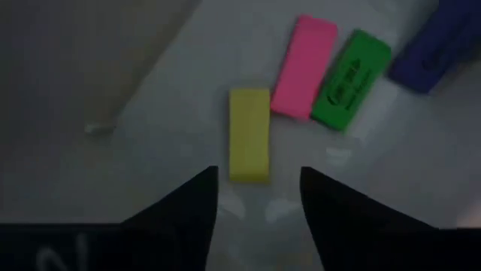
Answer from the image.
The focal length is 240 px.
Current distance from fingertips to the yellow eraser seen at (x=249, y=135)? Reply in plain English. The distance separating the yellow eraser seen at (x=249, y=135) from the fingertips is 2.6 cm.
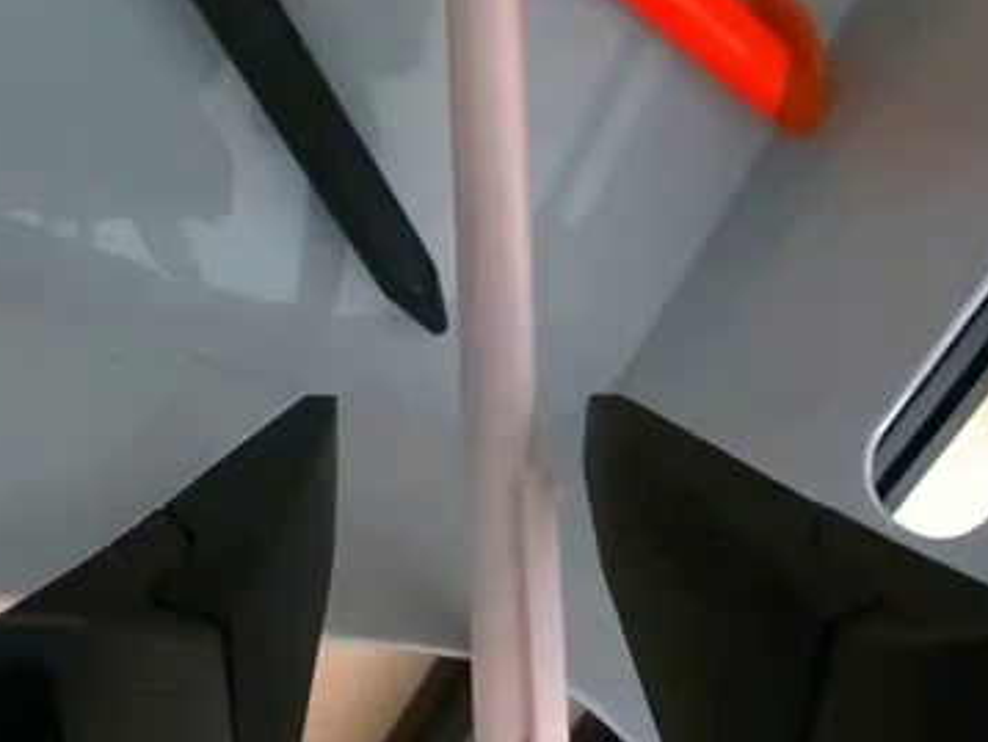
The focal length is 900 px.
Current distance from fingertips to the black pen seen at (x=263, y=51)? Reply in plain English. The distance separating the black pen seen at (x=263, y=51) from the fingertips is 5.8 cm.
